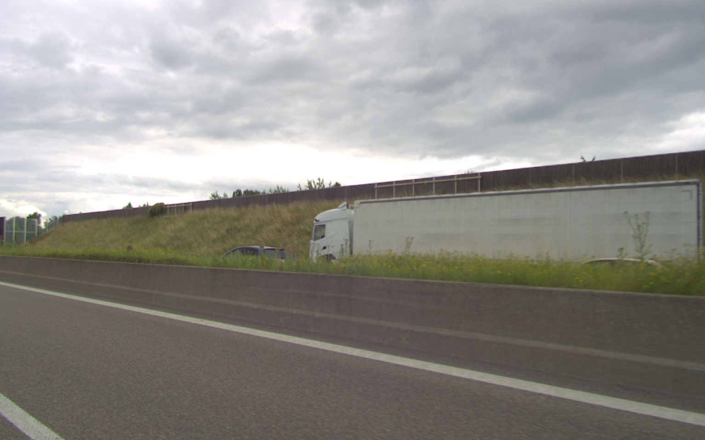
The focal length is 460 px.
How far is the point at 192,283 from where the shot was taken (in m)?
9.49

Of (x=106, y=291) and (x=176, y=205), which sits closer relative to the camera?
(x=106, y=291)

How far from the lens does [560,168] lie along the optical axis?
35.9 meters

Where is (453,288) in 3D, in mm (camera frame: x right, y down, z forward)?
(1301, 876, 6116)

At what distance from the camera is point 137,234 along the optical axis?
6600cm

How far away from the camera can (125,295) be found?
11052mm

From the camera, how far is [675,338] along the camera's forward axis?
15.2 ft

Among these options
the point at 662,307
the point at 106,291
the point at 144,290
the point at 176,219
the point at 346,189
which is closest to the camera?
the point at 662,307

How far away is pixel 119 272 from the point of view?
1157 cm

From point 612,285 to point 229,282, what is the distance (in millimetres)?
6326

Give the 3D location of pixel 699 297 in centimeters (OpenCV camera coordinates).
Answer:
(326, 72, 461)

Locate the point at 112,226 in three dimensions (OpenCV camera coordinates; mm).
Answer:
(-41494, 1124, 76106)

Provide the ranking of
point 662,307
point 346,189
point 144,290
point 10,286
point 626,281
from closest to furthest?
point 662,307
point 626,281
point 144,290
point 10,286
point 346,189

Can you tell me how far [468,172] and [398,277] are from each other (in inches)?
1378

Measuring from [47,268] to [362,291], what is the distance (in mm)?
13075

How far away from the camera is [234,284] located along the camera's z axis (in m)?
8.71

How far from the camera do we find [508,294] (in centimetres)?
565

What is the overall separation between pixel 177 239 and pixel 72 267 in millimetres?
44822

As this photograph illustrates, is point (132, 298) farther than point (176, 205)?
No

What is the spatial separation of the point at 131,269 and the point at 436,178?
33.6 meters

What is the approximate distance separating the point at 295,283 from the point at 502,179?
1322 inches

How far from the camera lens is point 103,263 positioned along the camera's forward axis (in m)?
12.2

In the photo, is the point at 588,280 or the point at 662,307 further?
the point at 588,280
